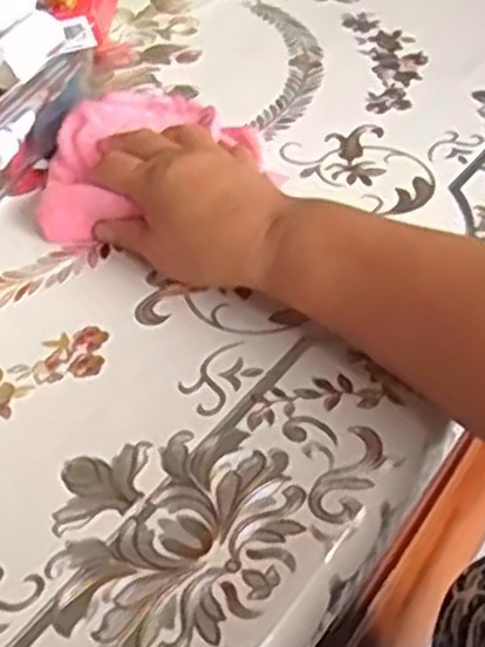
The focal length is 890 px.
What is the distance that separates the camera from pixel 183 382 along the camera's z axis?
42.8cm

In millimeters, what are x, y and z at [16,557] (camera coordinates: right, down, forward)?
(-87, 91, 361)

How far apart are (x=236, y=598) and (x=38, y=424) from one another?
125 mm

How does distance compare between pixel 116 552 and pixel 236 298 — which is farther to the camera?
pixel 236 298

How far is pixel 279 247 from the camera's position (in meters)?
0.418

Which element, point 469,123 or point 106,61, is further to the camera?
point 106,61

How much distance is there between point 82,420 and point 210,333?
7.9 centimetres

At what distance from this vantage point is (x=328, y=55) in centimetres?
67.4

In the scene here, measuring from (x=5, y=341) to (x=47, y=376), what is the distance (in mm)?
33

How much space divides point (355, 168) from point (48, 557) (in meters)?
0.314

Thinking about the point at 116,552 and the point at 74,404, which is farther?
the point at 74,404

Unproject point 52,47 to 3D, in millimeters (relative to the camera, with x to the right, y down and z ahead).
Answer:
(-105, -153, 493)

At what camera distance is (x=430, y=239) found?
38.8 cm

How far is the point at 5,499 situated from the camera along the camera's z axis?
38.1 cm

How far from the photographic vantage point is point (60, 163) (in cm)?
54.2

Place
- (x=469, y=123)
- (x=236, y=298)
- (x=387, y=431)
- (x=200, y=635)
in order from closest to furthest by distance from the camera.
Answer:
1. (x=200, y=635)
2. (x=387, y=431)
3. (x=236, y=298)
4. (x=469, y=123)

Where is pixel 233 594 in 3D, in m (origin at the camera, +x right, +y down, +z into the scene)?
(-0.003, 0.103, 0.347)

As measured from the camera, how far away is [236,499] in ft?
1.244

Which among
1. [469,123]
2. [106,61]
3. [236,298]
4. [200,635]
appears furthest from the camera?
[106,61]

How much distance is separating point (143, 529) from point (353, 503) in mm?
87

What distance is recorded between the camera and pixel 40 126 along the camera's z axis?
1.832 ft

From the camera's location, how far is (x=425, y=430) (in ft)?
1.347

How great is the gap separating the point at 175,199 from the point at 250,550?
0.591 feet
